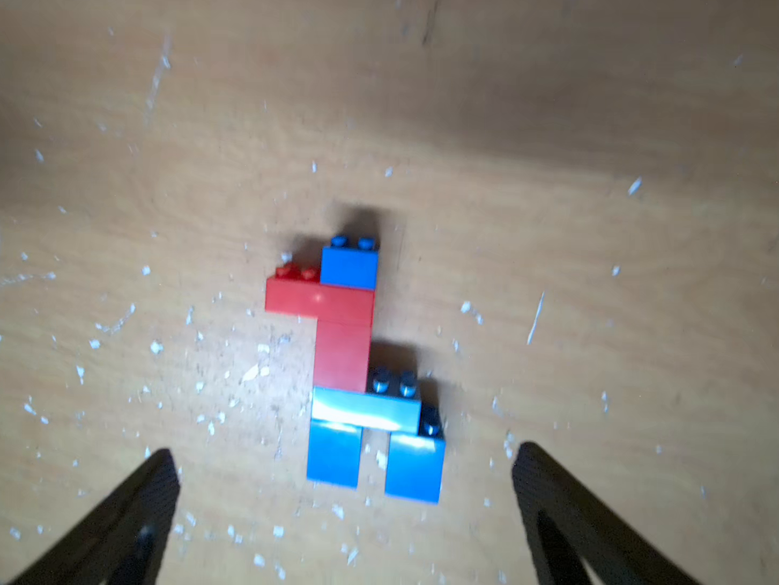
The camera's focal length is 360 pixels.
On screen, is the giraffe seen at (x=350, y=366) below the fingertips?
Nope.
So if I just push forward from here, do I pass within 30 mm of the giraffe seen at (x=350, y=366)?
Nope.
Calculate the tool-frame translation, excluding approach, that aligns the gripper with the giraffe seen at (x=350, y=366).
The alignment correction needed for the giraffe seen at (x=350, y=366) in the gripper's own frame is 0.6 cm to the right and 5.0 cm down.
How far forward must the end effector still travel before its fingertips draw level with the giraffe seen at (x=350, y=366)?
Measured along the approach axis, the fingertips are short of the giraffe seen at (x=350, y=366) by 9.2 cm.
